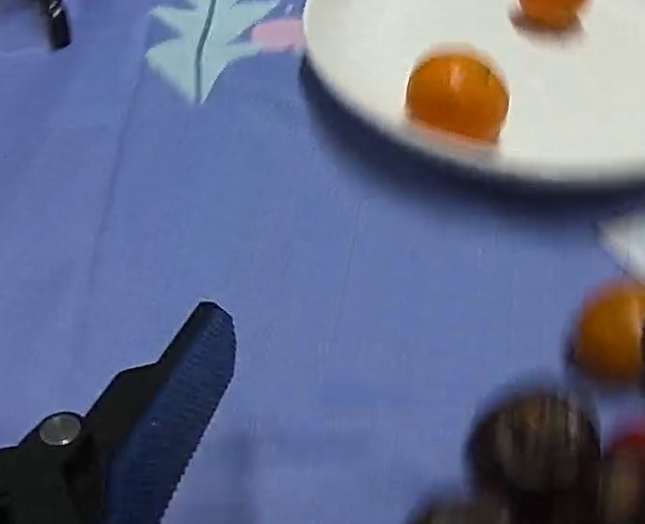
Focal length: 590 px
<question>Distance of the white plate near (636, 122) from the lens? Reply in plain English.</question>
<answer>Around 26.2cm.</answer>
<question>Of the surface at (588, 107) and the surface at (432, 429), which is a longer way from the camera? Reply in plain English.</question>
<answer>Probably the surface at (588, 107).</answer>
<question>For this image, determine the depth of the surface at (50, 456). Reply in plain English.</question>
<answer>Roughly 7.6cm.</answer>
